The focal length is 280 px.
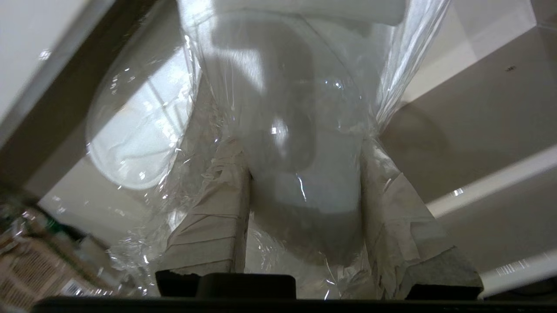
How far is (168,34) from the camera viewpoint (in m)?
0.249

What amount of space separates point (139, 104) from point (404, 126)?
27.8cm

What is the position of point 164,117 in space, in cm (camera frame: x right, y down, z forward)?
(-12.2, -4.2, 29.6)

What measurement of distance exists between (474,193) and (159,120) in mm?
295

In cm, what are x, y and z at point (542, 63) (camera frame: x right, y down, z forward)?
(21.5, -7.6, 22.8)

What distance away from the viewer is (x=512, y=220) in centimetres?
17.6

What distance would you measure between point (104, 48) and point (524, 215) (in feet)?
1.245

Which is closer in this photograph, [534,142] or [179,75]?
[534,142]

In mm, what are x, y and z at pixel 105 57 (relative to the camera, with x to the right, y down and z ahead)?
(-184, -104, 293)

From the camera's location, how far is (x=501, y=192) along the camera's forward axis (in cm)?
19.3

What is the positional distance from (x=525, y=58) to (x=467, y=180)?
0.125 m

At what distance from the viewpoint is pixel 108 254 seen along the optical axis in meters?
0.476

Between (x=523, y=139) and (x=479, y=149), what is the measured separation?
28 millimetres

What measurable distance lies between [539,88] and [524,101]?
0.58 inches

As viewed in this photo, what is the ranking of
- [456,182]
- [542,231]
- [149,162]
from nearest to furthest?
1. [542,231]
2. [456,182]
3. [149,162]

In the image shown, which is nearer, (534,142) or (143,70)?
(534,142)

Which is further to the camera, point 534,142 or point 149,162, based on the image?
point 149,162

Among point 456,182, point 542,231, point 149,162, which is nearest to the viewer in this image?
point 542,231

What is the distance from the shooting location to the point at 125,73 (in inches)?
10.72

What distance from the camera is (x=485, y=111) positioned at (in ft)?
0.780

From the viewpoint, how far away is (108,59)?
0.961 feet

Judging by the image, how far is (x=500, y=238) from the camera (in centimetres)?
17.5

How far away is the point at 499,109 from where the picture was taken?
230mm
